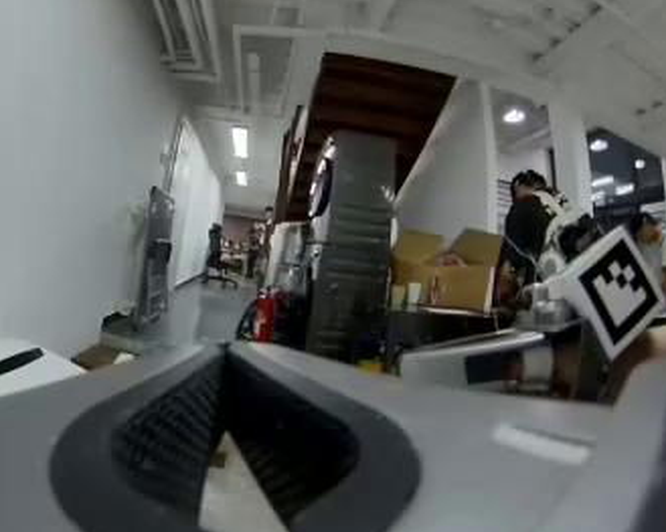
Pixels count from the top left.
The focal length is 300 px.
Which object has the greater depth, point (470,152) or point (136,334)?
point (470,152)

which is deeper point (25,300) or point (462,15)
point (462,15)

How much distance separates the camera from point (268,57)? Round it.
8 ft

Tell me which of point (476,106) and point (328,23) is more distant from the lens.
point (476,106)

